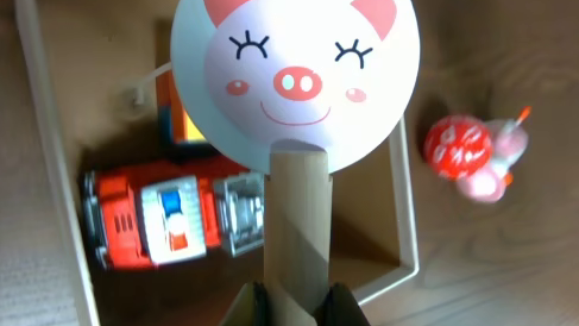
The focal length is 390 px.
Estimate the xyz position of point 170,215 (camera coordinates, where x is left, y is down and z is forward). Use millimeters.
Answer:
(56, 25, 181)

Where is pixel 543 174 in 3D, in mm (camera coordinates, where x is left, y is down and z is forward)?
(-384, 17, 579)

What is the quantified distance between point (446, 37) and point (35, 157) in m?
0.411

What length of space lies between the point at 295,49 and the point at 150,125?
7.28 inches

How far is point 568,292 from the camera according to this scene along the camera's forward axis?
639 mm

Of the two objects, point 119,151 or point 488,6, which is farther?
point 488,6

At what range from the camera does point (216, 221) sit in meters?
0.196

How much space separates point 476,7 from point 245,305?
1.659 ft

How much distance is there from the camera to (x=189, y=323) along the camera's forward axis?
0.789 ft

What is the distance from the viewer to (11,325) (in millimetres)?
208

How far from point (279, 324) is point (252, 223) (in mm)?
115

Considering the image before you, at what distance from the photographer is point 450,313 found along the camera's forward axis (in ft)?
1.457

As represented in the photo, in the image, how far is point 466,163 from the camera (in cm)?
36.7

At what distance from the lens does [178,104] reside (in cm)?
21.6

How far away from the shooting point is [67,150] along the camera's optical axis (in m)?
0.222

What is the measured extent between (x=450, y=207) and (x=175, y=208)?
0.353 m

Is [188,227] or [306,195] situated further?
[188,227]

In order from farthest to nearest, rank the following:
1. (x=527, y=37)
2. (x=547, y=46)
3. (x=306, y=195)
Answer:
(x=547, y=46) > (x=527, y=37) > (x=306, y=195)

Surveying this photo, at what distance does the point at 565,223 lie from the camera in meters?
0.627

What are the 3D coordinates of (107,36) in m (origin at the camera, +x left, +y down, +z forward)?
(0.111, -0.077, 0.234)

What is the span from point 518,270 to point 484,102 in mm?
247

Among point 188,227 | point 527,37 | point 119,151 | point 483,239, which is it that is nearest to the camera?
point 188,227

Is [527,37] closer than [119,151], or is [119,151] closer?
[119,151]
